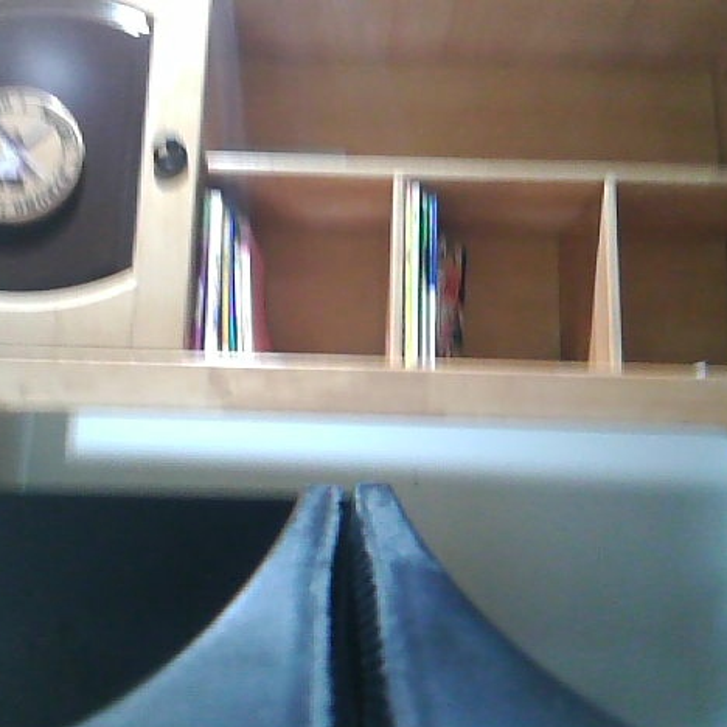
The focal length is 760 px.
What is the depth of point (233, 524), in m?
0.947
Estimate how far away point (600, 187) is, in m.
0.773
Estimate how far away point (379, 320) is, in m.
0.892
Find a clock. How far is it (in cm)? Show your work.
Pixel: (14, 151)
Edges: (14, 86), (14, 224)
Size in the image = 224 - 86 = 138 px
Physical size ≈ 14.5 cm
Depth = focal length * physical size / size in the image = 760 * 14.5 / 138 = 79.9 cm
